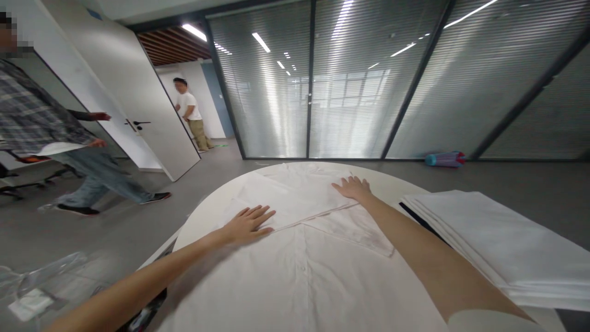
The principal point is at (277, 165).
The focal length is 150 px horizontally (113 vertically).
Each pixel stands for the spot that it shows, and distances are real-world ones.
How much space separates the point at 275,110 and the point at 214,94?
1.414 meters

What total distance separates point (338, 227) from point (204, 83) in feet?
13.200

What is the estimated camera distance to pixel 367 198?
0.419 metres

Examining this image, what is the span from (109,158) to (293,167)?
5.769ft

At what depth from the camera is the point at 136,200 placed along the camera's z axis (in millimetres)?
1599

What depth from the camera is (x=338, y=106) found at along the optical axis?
6367 millimetres

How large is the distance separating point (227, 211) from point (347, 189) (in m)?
0.412

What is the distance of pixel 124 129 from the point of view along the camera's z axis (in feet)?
5.656

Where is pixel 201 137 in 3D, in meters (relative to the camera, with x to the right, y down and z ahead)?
(-1.548, -0.766, 2.954)

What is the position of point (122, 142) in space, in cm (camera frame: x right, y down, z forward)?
(-222.6, -44.8, 209.5)

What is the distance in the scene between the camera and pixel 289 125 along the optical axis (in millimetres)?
5275

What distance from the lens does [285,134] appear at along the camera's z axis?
16.458 ft

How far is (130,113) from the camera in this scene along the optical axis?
1525 millimetres

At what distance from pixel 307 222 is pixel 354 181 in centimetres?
29.1

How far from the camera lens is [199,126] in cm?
291.1

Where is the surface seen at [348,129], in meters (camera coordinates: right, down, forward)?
(3.216, -2.185, 6.603)

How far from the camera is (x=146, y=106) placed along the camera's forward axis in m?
1.625
